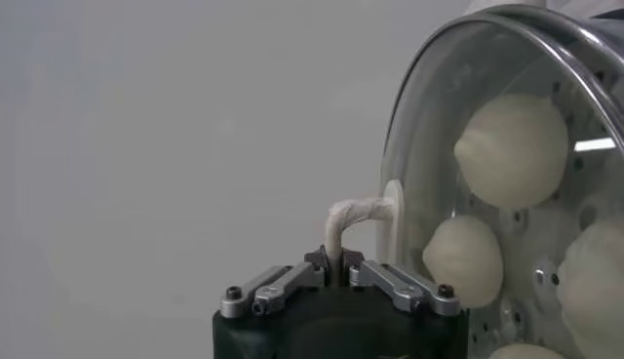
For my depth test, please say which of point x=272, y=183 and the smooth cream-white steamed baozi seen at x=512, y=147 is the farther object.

point x=272, y=183

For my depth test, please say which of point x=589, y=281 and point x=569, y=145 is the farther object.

point x=569, y=145

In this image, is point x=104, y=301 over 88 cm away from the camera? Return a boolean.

false

